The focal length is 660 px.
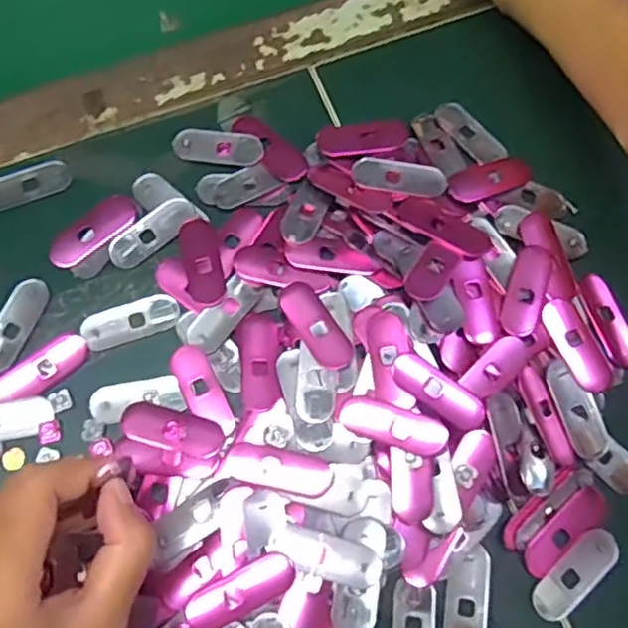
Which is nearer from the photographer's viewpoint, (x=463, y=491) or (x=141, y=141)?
(x=463, y=491)

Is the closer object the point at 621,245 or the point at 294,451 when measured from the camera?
the point at 294,451

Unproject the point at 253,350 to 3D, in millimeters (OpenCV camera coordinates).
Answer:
(-30, 18, 324)

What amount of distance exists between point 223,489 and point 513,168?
0.752 ft

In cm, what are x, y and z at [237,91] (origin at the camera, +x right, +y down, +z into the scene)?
(-4.4, -12.8, 37.8)

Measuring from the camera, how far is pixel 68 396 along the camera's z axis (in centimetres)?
32.5

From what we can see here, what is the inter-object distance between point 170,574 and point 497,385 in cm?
17.7

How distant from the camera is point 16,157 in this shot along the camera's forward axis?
0.367m

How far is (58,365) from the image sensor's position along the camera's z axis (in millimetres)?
328

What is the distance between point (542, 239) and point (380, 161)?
0.095 meters

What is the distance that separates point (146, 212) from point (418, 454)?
18.9 centimetres

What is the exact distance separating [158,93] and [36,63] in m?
0.335

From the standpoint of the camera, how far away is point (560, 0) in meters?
0.327

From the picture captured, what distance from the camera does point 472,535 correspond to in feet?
1.010

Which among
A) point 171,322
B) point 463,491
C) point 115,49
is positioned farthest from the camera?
point 115,49

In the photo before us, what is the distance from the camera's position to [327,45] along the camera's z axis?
15.24 inches

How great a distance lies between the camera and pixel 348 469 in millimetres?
308

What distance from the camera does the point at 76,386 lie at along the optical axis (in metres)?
0.327

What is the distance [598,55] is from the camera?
0.313m

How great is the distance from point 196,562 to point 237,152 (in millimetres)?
211

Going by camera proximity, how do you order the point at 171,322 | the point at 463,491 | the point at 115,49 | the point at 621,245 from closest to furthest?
the point at 463,491 < the point at 171,322 < the point at 621,245 < the point at 115,49

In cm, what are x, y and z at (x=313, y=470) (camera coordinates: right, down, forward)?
(0.0, 7.3, 30.6)

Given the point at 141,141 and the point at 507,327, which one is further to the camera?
the point at 141,141
